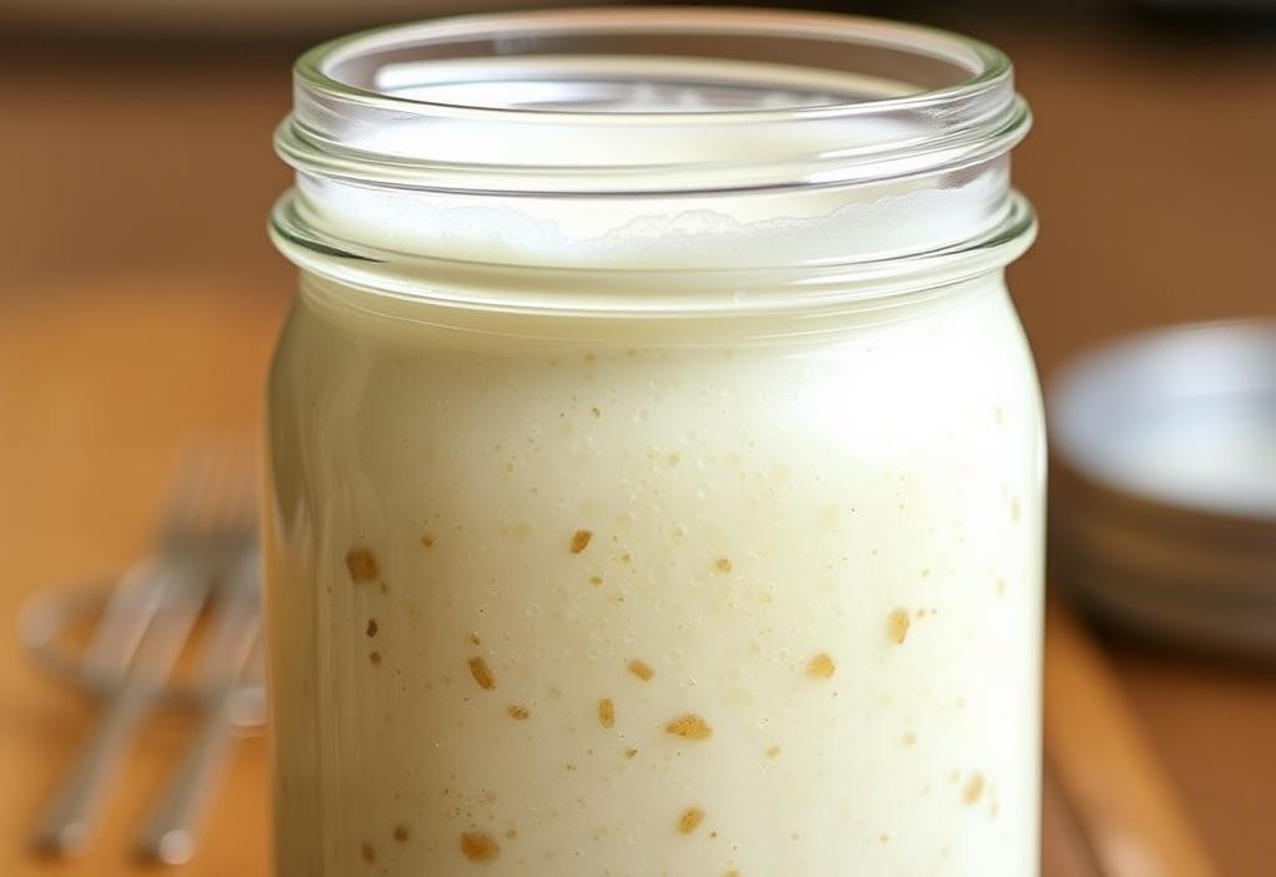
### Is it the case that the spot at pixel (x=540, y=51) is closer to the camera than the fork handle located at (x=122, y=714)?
Yes.

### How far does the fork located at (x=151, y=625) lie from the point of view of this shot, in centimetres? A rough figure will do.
61 centimetres.

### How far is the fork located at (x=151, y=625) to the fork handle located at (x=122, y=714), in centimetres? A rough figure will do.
4 centimetres.

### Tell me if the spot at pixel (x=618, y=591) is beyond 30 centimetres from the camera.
Yes.

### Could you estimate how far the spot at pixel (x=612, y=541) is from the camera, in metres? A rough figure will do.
0.40 metres.

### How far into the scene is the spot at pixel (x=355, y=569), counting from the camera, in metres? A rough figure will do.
0.41 metres.

